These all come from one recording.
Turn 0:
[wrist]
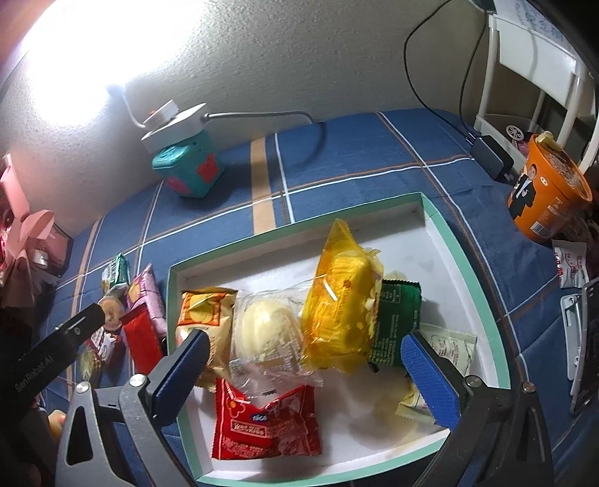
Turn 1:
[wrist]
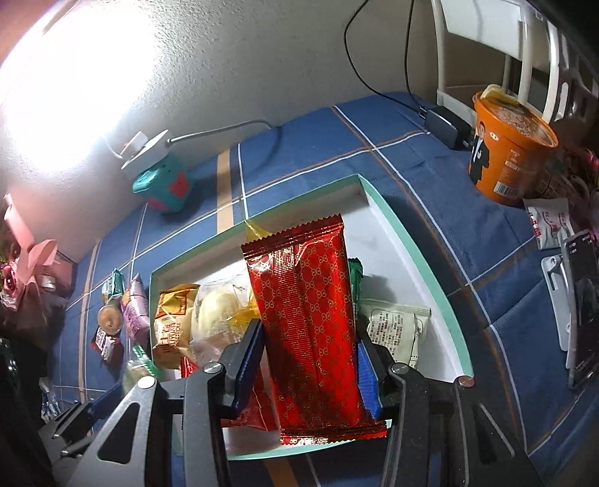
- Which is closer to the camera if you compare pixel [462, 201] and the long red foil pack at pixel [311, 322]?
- the long red foil pack at pixel [311, 322]
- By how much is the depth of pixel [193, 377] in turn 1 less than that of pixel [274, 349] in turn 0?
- 9 centimetres
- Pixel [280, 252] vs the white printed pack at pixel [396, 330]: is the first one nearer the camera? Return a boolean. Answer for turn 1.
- true
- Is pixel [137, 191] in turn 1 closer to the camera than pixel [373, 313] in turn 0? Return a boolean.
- false
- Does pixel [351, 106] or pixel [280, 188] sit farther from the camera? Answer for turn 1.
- pixel [351, 106]
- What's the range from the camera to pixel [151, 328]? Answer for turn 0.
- roughly 19 centimetres
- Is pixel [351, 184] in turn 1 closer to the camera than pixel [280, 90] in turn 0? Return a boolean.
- true
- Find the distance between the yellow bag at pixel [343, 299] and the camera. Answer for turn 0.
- roughly 15 centimetres
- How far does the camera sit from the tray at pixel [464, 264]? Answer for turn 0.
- roughly 18 centimetres
